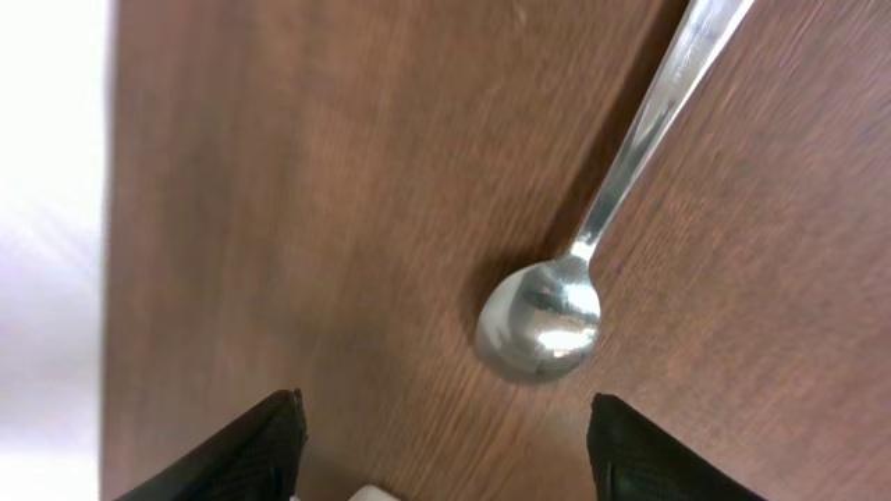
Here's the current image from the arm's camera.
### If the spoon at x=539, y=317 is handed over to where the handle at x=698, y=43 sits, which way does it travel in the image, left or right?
Right.

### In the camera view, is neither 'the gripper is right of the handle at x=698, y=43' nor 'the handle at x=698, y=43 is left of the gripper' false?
No.

